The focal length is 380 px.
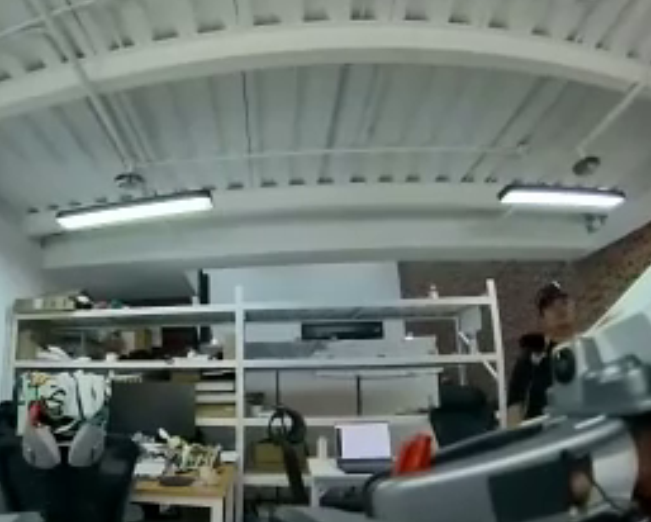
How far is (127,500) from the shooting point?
1064 millimetres

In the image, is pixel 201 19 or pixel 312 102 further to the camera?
pixel 312 102

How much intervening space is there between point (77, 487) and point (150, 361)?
5.538ft

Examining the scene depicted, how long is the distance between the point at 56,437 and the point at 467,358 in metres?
3.053

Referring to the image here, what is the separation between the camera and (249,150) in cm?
272.1

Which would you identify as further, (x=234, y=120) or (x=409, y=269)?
(x=409, y=269)

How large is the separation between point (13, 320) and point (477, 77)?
372.1 centimetres

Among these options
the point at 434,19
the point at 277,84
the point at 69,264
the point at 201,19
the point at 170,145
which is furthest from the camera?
the point at 69,264

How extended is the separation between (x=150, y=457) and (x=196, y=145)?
2.074 metres

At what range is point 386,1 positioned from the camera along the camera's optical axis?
1790 millimetres

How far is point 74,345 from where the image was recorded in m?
2.874

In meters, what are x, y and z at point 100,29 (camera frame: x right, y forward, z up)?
(-0.950, 1.510, 1.168)

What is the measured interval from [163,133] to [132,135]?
8.01 inches

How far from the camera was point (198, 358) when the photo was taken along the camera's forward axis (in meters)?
2.584

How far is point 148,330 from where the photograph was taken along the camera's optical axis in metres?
2.949

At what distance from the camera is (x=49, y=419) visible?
834mm

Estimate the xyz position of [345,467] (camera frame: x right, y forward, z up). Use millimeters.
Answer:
(191, 2225, -1222)

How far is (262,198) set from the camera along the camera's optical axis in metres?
3.171

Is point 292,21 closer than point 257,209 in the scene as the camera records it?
Yes

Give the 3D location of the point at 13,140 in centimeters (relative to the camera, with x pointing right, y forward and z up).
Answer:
(-195.8, 195.7, 91.5)

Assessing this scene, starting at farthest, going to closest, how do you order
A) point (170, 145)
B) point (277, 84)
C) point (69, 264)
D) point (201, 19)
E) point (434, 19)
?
point (69, 264) → point (170, 145) → point (277, 84) → point (434, 19) → point (201, 19)

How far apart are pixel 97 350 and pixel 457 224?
11.330ft

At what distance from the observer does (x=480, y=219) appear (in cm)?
382.3
